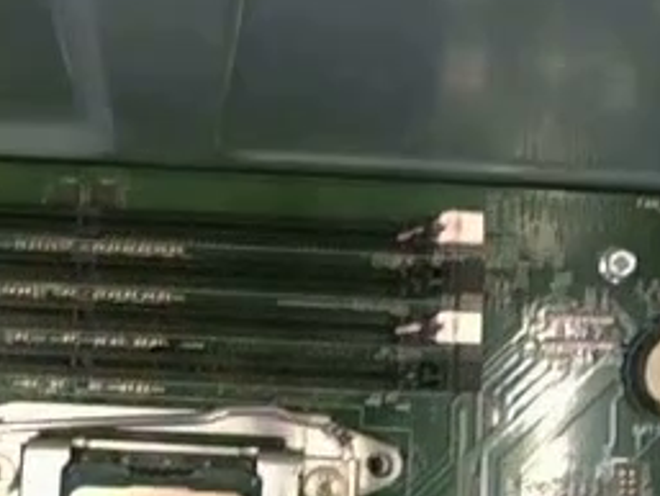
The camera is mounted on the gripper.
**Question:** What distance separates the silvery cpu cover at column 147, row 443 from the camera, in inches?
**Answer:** about 8.3 in

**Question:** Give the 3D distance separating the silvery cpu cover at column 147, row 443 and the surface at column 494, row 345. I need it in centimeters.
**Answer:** about 7.9 cm

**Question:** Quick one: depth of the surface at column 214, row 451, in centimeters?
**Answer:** about 21.3 cm

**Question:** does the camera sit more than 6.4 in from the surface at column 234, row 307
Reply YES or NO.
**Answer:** YES

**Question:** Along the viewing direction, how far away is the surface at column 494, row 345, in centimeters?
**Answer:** about 23.0 cm

